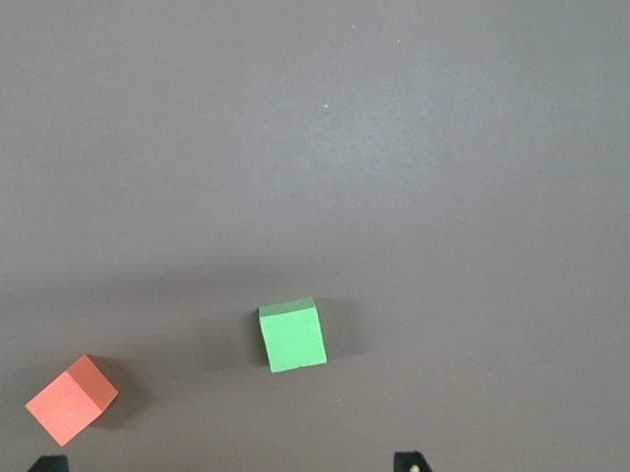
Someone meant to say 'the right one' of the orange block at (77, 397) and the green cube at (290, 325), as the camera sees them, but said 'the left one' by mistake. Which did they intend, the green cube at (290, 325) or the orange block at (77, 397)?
the green cube
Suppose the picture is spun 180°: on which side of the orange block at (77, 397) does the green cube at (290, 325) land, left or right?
left
